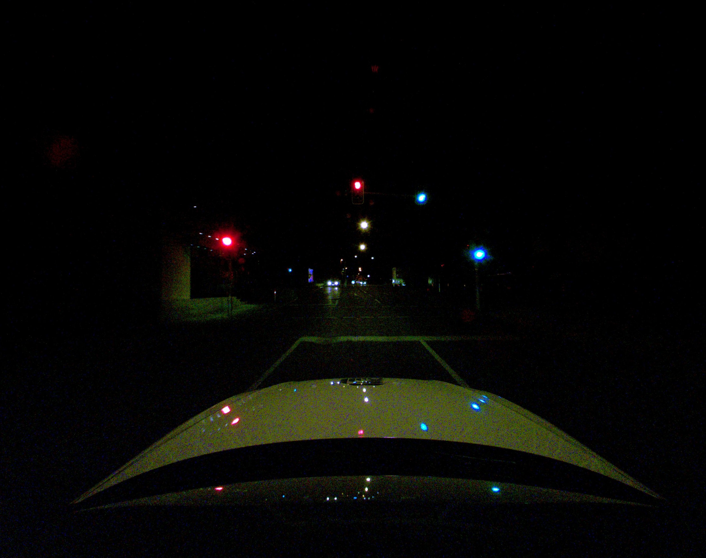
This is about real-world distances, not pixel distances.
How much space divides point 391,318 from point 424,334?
9.53 ft

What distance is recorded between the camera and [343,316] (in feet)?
34.7

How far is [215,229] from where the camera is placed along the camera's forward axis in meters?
12.4

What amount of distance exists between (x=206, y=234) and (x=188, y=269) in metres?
1.64

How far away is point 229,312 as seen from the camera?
1062cm

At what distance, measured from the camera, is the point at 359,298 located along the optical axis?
786 inches

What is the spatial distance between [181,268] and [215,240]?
1828 mm

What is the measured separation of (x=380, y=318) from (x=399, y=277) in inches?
992

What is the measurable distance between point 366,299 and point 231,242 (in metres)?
10.5

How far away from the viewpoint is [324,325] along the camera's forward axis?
8.58 meters

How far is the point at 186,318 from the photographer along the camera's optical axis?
393 inches

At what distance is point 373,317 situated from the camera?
405 inches

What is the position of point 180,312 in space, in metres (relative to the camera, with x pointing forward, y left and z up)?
(9.93, 6.66, -1.28)

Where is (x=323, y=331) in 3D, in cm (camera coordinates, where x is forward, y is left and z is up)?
(755, 98, -153)

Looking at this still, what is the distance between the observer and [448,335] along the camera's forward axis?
6.85 meters

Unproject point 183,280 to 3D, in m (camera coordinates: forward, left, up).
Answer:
(10.15, 6.68, -0.13)

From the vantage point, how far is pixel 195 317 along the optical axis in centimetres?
1008
